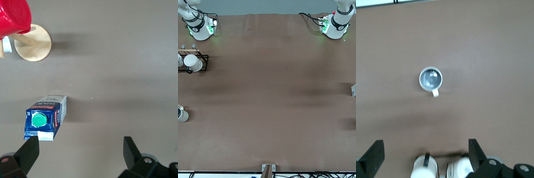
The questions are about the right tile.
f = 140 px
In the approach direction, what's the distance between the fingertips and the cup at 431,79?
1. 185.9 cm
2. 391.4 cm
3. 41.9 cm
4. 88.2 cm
3

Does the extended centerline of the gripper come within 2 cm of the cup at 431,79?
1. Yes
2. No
2

